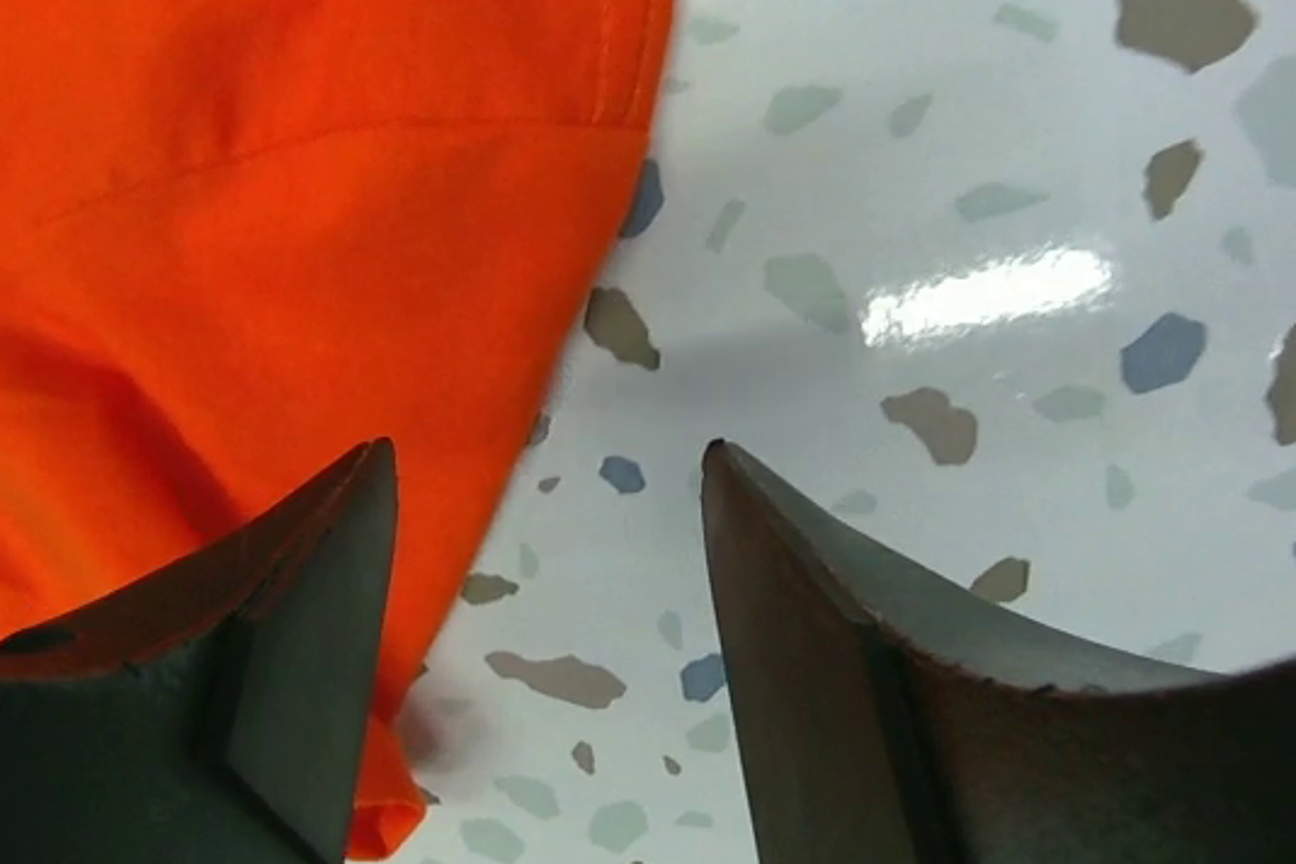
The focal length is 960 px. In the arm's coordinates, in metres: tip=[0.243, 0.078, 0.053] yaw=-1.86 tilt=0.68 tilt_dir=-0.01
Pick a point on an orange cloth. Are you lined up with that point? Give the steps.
Orange cloth: pixel (209, 88)
Where the gripper would land if lowered vertically: (599, 391)
Error right in the picture ≈ -0.077 m
Error up in the picture ≈ 0.059 m
Picture right, in the arm's axes = (cos(yaw), sin(yaw)) = (cos(-1.86), sin(-1.86)) = (-0.285, -0.958)
Picture up, in the arm's axes = (-sin(yaw), cos(yaw)) = (0.958, -0.285)
Move = error right · picture right + error up · picture up = -0.077 · (-0.285, -0.958) + 0.059 · (0.958, -0.285) = (0.078, 0.057) m
New position = tip + move = (0.243, 0.078) + (0.078, 0.057) = (0.321, 0.135) m
Length of the move = √(0.078² + 0.057²) = 0.097 m
Lined up (within 0.02 m)? 0.097 ≥ 0.02, so no
